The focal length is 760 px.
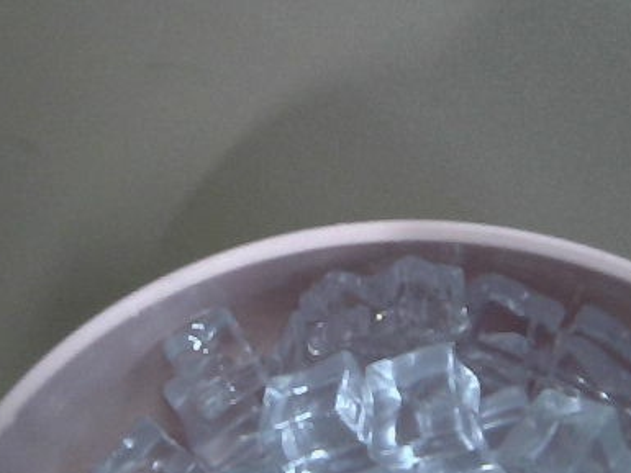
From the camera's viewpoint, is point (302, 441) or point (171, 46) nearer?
point (302, 441)

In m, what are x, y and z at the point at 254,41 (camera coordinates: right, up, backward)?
(-0.018, 0.059, -0.226)

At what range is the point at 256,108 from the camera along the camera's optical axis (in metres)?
0.229

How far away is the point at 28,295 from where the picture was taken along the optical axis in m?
0.242

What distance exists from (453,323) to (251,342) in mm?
50

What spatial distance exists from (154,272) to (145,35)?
0.073 meters

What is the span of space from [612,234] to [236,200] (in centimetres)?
11.2

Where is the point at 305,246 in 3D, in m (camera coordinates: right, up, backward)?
(-0.002, -0.002, -0.134)

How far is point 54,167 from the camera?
0.777 ft

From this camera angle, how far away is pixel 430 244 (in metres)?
0.156

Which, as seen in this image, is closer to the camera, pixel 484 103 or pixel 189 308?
pixel 189 308

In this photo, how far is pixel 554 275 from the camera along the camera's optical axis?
0.158 meters

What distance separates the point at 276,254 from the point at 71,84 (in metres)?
0.131

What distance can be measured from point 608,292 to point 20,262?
17.6 centimetres

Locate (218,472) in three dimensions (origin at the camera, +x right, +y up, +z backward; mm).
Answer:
(-23, -55, -180)

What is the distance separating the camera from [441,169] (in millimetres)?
225

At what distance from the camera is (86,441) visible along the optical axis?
18.7 centimetres

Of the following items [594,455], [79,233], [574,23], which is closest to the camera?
[594,455]

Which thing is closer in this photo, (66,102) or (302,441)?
(302,441)

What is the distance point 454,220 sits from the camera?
227 millimetres

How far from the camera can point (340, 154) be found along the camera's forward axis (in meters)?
0.228

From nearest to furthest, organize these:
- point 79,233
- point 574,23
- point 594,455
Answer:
point 594,455, point 574,23, point 79,233

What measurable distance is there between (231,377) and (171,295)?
53 millimetres
